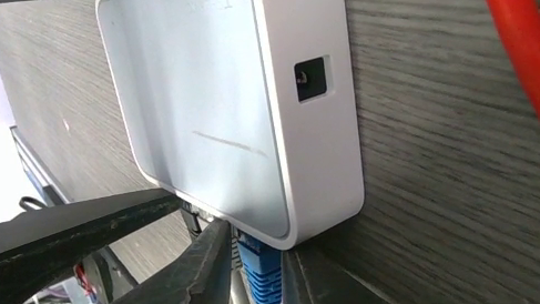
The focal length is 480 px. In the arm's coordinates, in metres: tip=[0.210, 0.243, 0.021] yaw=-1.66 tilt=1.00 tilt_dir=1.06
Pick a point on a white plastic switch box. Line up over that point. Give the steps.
White plastic switch box: pixel (226, 31)
Where the gripper would land: (282, 217)
Gap right in the image ≈ 0.009 m, ignoring height (the point only appears left of the landing spot because of the viewpoint)
Gap up in the image ≈ 0.064 m
Image right, in the arm's axes = (cos(yaw), sin(yaw)) = (cos(-1.66), sin(-1.66)) = (-0.089, -0.996)
Image up, in the arm's axes = (-sin(yaw), cos(yaw)) = (0.996, -0.089)
Move = gap right * image right + gap up * image up = 0.009 * (-0.089, -0.996) + 0.064 * (0.996, -0.089) = (0.063, -0.015) m
Target = tip + move = (0.210, 0.243) + (0.063, -0.015) = (0.273, 0.228) m
Distance to move = sqrt(0.063^2 + (-0.015)^2) = 0.065 m
Lined up already (within 0.02 m)? 0.065 >= 0.02, so no
